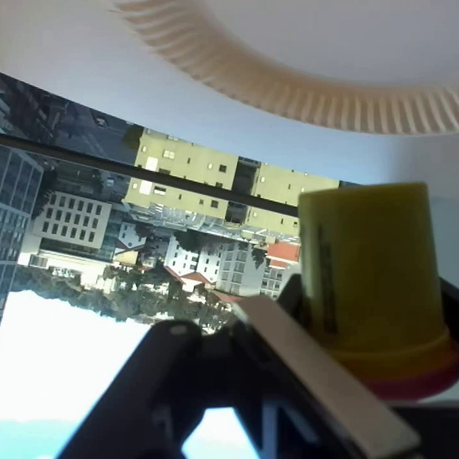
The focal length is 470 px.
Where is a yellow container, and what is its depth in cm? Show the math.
Pixel: (371, 294)
Edge pixels: (353, 187), (391, 380)
Apparent size = √((391 − 353)² + (380 − 187)²) = 197 px
Actual size ≈ 5.0 cm
Distance = focal length × actual size ÷ apparent size = 470 × 5.0 ÷ 197 = 11.9 cm
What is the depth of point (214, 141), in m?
0.480
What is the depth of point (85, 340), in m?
3.083
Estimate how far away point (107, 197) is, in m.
3.227
